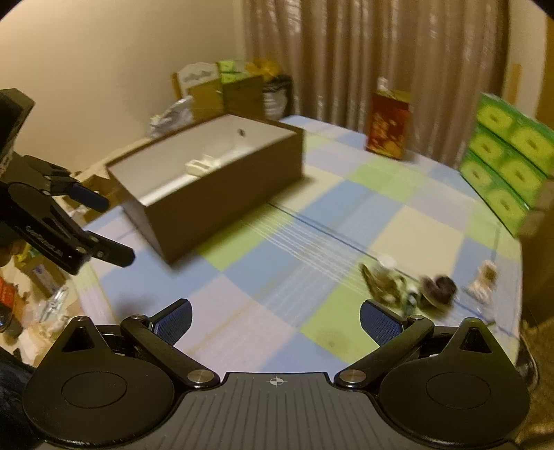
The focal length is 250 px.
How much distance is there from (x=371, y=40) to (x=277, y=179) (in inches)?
52.10

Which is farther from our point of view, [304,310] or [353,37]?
[353,37]

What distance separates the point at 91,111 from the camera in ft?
3.98

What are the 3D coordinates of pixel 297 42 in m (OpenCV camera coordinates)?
(0.158, -1.360, 1.397)

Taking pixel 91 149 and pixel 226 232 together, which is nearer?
pixel 226 232

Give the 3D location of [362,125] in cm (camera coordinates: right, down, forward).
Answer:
(57.1, -74.4, 150.1)

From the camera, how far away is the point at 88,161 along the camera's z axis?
4.513ft

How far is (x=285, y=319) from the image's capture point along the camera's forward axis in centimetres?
32.0

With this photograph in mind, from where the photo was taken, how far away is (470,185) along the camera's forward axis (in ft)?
1.74

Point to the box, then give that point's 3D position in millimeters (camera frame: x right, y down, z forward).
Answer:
(221, 194), at (-84, -73, 402)

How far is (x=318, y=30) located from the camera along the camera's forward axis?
4.096ft

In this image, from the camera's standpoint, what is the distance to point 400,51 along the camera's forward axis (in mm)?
1051

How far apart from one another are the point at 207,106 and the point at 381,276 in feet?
4.21

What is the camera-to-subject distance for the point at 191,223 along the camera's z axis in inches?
15.12

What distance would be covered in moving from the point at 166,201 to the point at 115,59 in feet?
5.37

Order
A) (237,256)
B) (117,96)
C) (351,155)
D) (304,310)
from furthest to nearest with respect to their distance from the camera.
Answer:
1. (117,96)
2. (351,155)
3. (237,256)
4. (304,310)

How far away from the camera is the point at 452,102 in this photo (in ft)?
3.40

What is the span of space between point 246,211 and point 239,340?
24.5cm
